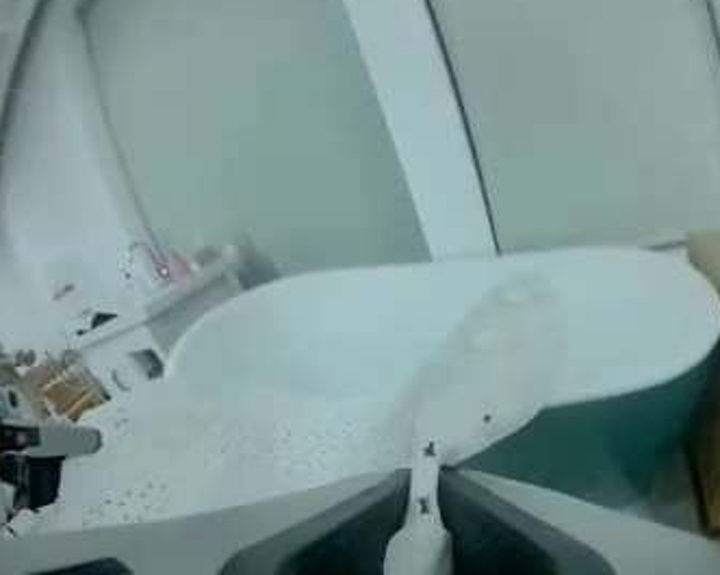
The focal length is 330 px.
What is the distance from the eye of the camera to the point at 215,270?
130.8 cm

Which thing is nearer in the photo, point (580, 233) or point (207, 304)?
point (580, 233)

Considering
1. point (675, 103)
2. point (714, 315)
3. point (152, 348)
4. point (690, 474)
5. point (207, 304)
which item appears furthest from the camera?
point (207, 304)

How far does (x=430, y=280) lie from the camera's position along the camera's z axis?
3.123 feet

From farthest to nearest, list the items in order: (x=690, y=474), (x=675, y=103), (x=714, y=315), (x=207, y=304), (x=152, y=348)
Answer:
(x=207, y=304) > (x=152, y=348) > (x=675, y=103) > (x=690, y=474) > (x=714, y=315)

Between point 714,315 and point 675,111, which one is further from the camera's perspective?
point 675,111

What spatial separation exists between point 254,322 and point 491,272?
2.437ft

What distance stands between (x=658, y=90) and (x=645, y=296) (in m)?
0.636

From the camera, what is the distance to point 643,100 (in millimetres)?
650

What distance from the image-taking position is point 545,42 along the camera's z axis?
717mm

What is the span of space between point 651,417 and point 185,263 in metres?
1.507

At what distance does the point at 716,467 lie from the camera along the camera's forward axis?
38.5 cm

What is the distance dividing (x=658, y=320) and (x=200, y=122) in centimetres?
177.6

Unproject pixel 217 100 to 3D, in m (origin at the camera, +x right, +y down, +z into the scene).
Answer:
(-0.623, -0.775, 1.298)

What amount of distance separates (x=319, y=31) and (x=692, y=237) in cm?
130.3

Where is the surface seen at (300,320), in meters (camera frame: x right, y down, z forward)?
(-0.194, 0.104, 1.079)

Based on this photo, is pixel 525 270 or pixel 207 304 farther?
pixel 207 304

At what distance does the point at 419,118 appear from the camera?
34.22 inches

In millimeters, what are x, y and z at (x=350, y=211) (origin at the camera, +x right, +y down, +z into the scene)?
(-41, -285, 1246)

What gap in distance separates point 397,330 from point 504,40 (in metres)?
0.910

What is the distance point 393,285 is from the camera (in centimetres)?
100.5

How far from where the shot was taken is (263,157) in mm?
1315

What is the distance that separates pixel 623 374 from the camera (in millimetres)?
353
